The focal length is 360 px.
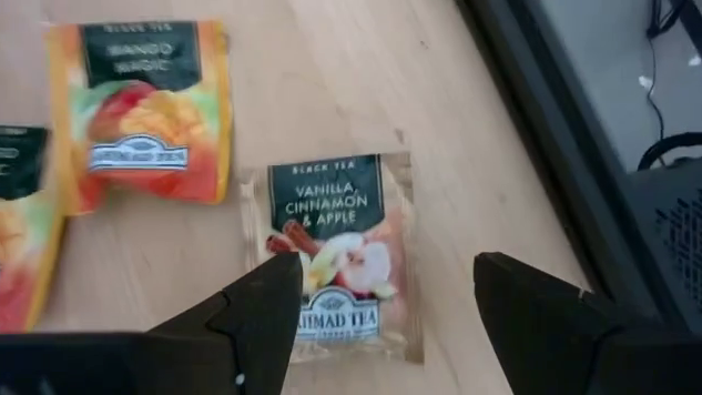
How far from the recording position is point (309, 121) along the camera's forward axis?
0.149m

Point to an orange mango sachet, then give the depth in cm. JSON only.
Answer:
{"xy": [138, 113], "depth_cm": 14.1}

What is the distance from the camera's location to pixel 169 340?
0.042 metres

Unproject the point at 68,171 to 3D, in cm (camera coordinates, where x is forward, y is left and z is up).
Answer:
(13.7, 10.9, 1.0)

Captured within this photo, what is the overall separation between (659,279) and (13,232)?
239 mm

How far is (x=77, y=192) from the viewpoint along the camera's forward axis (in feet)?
0.445

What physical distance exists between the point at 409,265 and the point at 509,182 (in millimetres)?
55

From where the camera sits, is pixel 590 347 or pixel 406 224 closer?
pixel 590 347

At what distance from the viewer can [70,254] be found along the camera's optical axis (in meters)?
0.139

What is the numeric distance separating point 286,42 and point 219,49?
2.8 cm

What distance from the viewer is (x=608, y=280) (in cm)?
13.6

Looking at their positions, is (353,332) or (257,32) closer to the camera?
(353,332)

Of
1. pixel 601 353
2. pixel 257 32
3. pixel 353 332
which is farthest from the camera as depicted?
pixel 257 32

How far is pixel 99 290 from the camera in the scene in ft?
0.452

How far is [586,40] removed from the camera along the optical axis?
14.9 centimetres

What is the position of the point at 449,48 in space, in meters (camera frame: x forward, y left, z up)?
(0.154, -0.043, 0.064)

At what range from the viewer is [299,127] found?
0.486 ft
